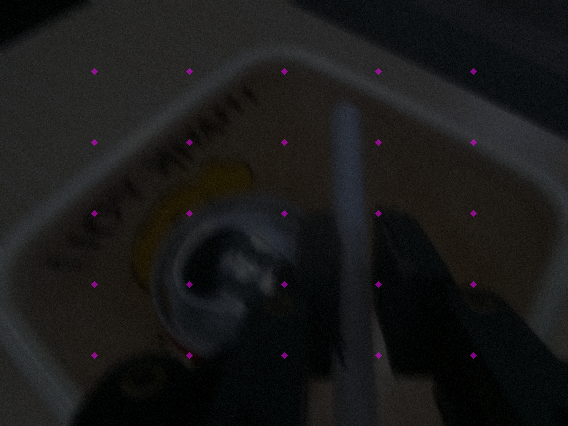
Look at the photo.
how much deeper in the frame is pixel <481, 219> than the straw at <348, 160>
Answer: Close to 0.044 m.
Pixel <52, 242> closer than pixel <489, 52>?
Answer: yes
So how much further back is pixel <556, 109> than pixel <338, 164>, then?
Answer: Pixel <556, 109> sits 1.038 m further back.
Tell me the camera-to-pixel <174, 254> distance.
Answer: Somewhere near 0.101 m.
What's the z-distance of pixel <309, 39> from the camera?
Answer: It's 0.402 m away.
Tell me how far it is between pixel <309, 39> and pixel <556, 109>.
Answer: Somewhere around 1.143 m.
